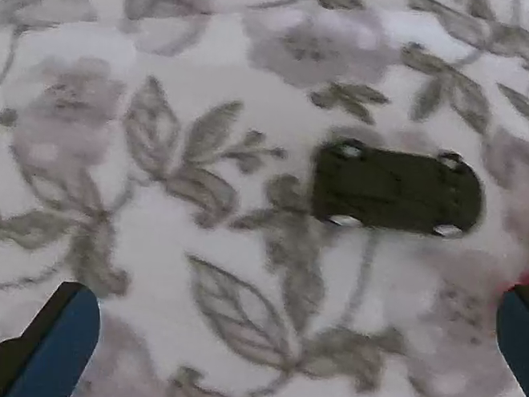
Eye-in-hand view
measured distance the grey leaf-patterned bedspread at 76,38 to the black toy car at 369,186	0.174 meters
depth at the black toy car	0.197 meters
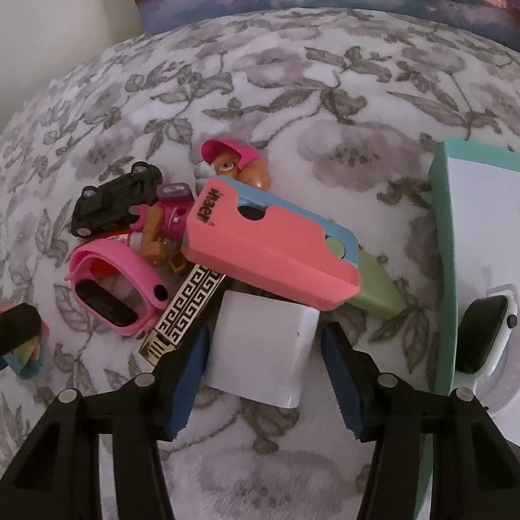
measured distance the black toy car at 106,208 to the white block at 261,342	0.124 meters
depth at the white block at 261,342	0.105 meters
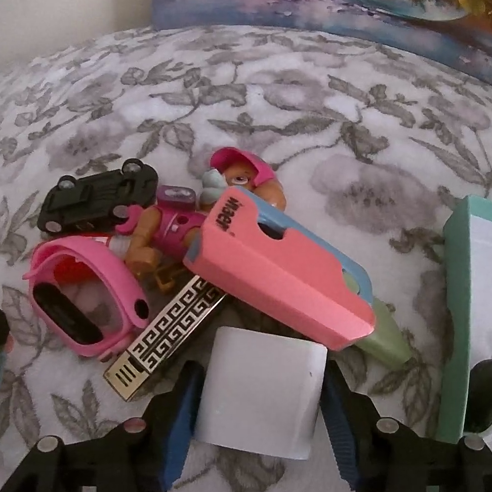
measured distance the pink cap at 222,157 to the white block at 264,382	0.100 meters
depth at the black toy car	0.138 meters
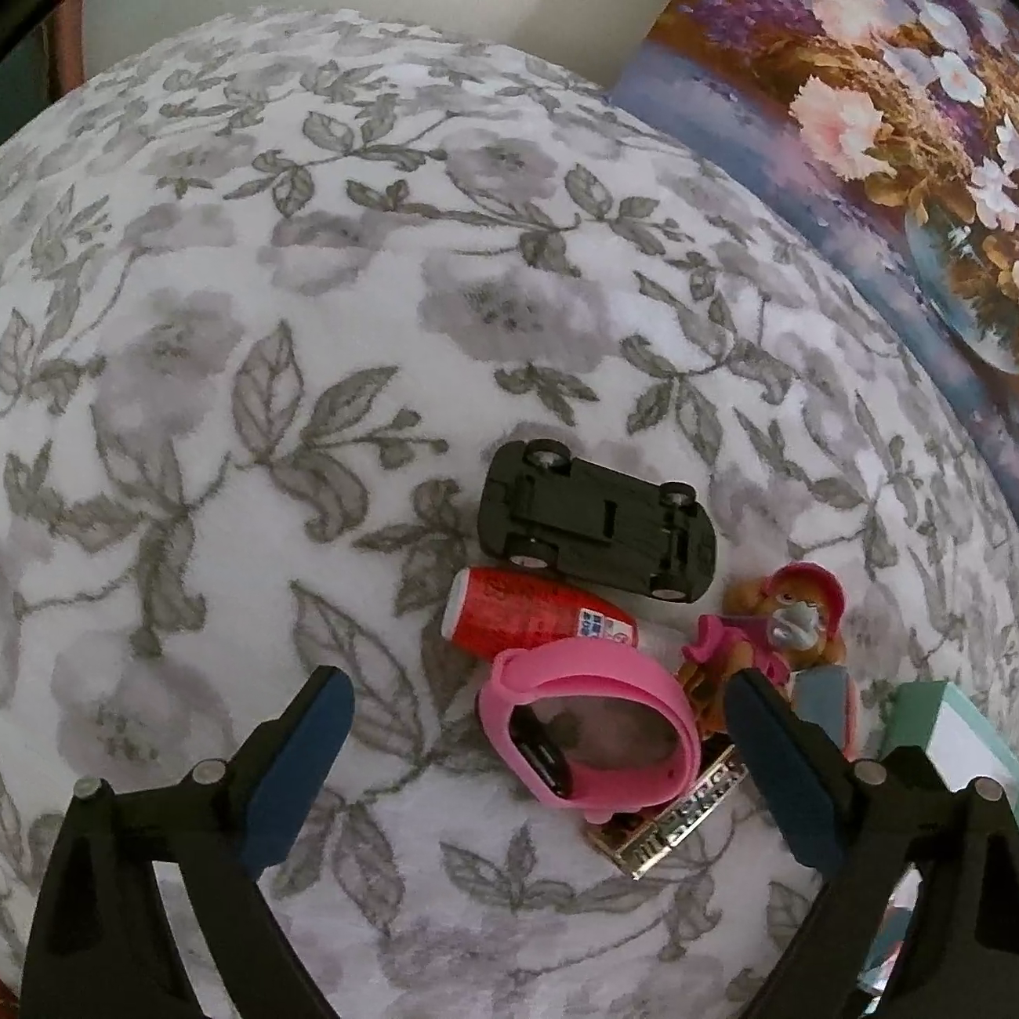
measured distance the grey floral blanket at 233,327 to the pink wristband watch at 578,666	0.159 meters
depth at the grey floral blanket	0.135 meters
